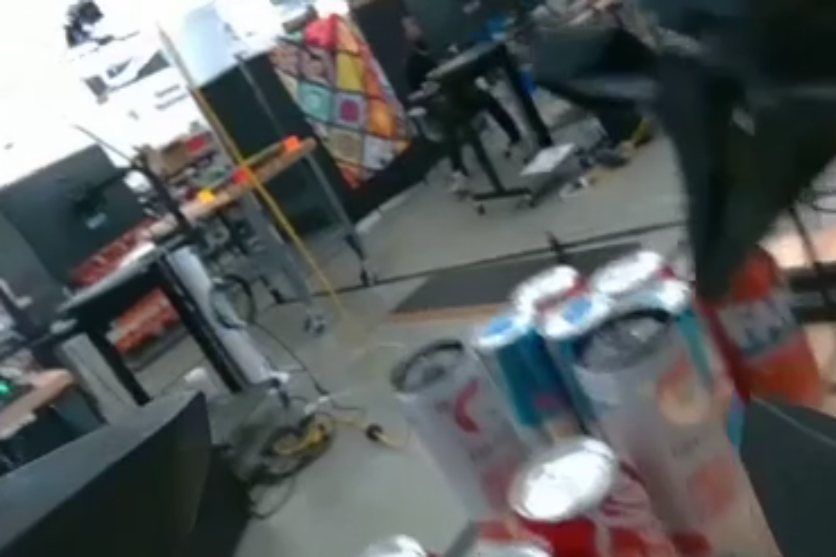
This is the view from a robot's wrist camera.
> Must the jaws be moved left so they line up with the orange can @ x=760, y=336? True or false?
False.
> distance from fingertips to the blue can @ x=508, y=345? A rough figure will do.
39 cm.
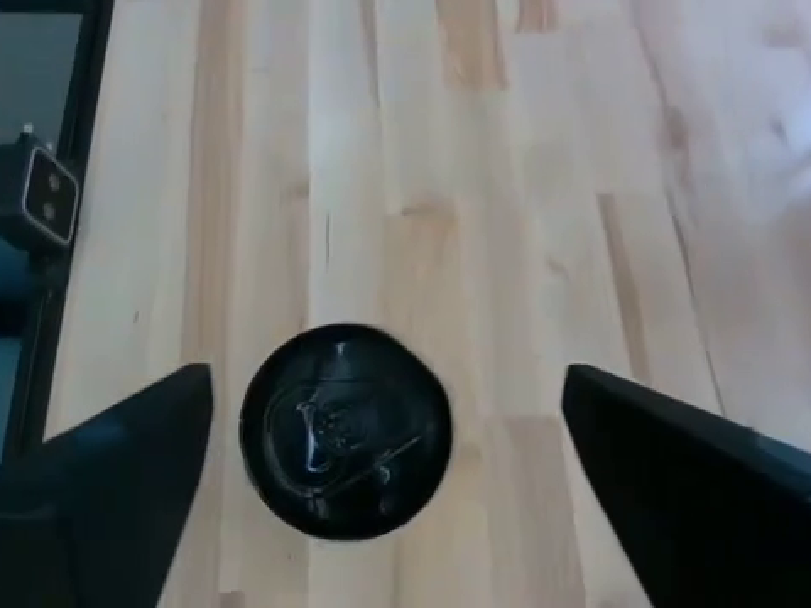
> Must the jaws be moved left so they line up with the black lid? True or false?
True.
